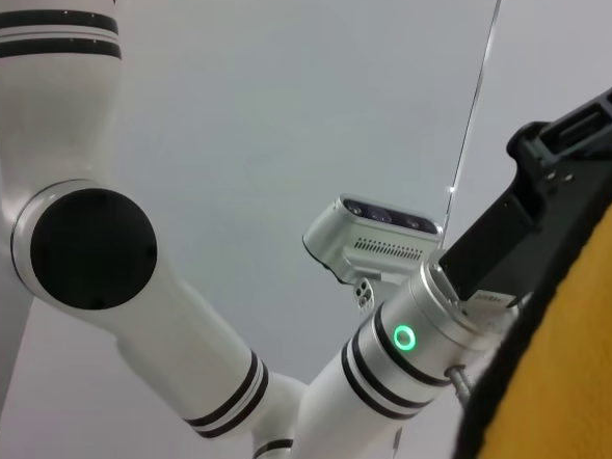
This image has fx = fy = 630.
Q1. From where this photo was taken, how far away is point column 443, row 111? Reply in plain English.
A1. It's about 62 cm away.

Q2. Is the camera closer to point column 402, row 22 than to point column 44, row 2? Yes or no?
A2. No

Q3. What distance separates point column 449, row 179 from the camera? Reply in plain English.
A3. The depth is 62 cm.

